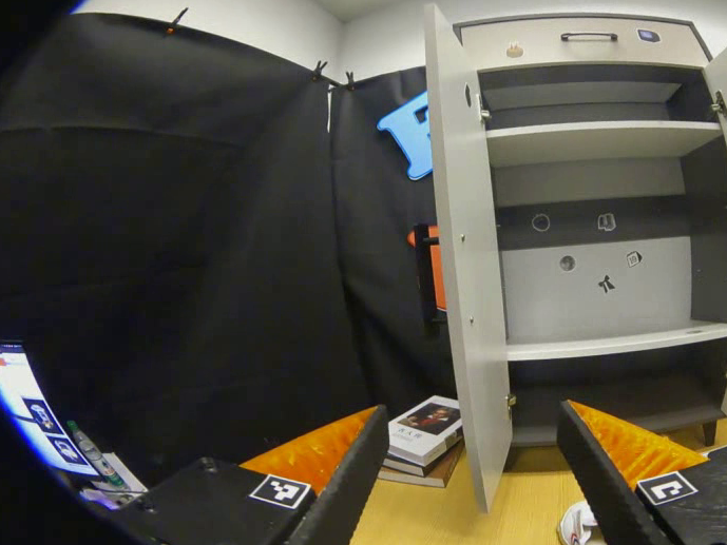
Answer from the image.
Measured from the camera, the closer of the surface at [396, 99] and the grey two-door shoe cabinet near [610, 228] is the grey two-door shoe cabinet near [610, 228].
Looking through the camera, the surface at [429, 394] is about one thousand sixty-five millimetres away.
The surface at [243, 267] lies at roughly eight hundred eighty-three millimetres from the camera.
